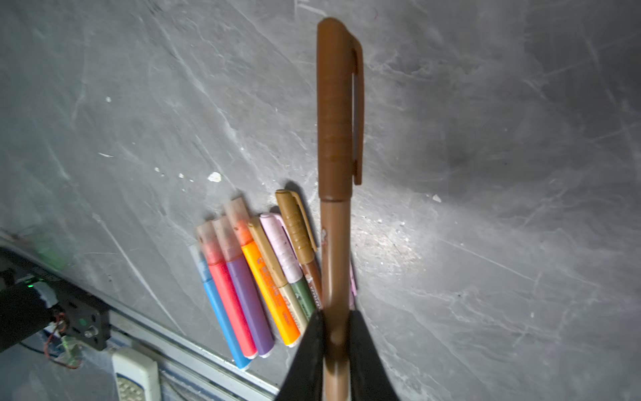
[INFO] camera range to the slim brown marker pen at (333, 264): 0.08m.
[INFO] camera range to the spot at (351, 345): 0.08m.
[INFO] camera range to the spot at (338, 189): 0.08m.
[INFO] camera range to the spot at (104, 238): 0.25m.
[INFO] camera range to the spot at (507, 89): 0.13m.
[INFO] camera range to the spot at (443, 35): 0.13m.
